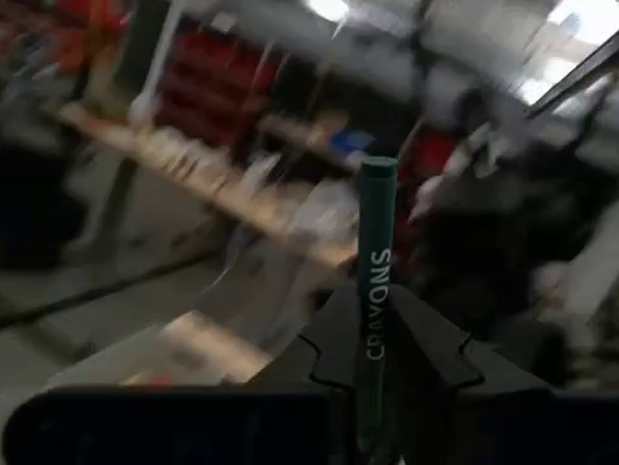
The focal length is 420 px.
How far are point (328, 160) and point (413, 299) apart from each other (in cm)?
426.0

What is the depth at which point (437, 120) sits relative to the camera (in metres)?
4.135

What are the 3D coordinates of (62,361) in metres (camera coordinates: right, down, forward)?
(-0.990, 0.517, 1.737)

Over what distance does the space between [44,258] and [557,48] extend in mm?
4105

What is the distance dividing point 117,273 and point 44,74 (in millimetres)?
1141

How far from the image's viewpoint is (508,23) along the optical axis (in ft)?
12.006

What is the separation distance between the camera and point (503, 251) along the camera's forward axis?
204 mm

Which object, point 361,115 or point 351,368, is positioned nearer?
point 351,368

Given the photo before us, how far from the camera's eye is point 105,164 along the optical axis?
289.9 centimetres

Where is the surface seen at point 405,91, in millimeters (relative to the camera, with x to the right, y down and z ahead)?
(984, -1441, 4204)

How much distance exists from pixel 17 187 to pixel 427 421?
7.798 feet

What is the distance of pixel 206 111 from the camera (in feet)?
15.070

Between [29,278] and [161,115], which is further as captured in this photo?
[161,115]

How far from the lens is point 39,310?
6.375 ft

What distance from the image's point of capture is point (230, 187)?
2165mm

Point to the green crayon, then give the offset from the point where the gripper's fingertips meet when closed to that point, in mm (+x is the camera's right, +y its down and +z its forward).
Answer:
[373,304], offset (-3, -4, -13)

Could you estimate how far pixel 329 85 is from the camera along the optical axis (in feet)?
14.409

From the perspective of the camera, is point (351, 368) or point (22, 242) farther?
point (22, 242)
